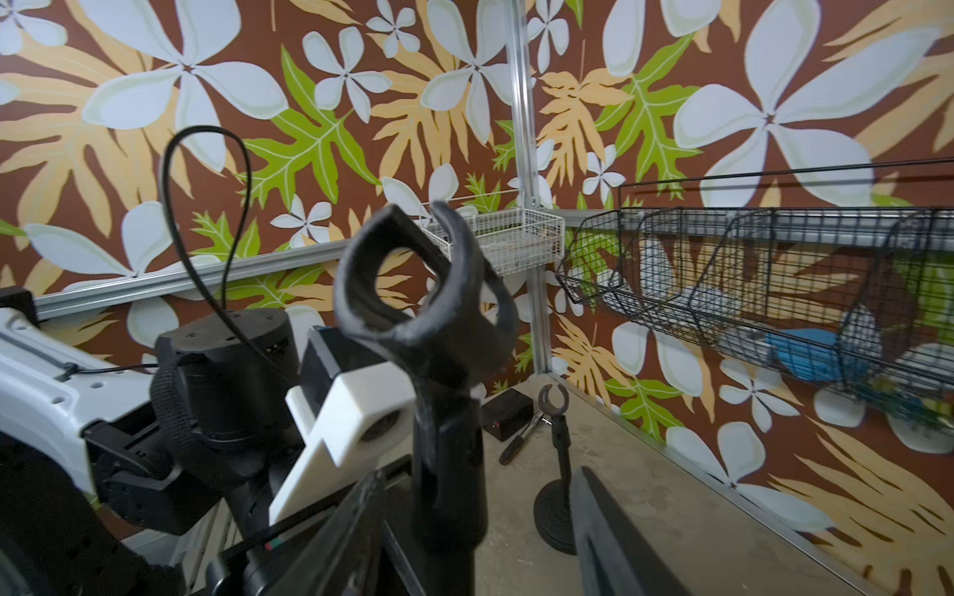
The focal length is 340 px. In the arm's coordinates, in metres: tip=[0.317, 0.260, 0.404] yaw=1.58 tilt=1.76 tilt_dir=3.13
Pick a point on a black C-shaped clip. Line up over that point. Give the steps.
Black C-shaped clip: at (444, 330)
Going straight down, the gripper lands at: (477, 488)
Error right in the picture ≈ -0.001 m
Error up in the picture ≈ -0.014 m (as if seen from straight overhead; perspective puts the point's pixel above the landing spot)
Picture right, in the arm's axes = (cos(yaw), sin(yaw)) = (cos(1.58), sin(1.58)) = (-0.009, 1.000)
Picture up, in the arm's axes = (-sin(yaw), cos(yaw)) = (-1.000, -0.009)
Move = error right · picture right + error up · picture up = -0.001 · (-0.009, 1.000) + (-0.014) · (-1.000, -0.009) = (0.014, -0.001) m
Goal = tip + move = (0.317, 0.260) + (0.014, -0.001) = (0.331, 0.259) m
Distance to move = √(0.014² + (-0.001)²) = 0.014 m
Lined up before the move (within 0.02 m)? 0.014 < 0.02, so yes
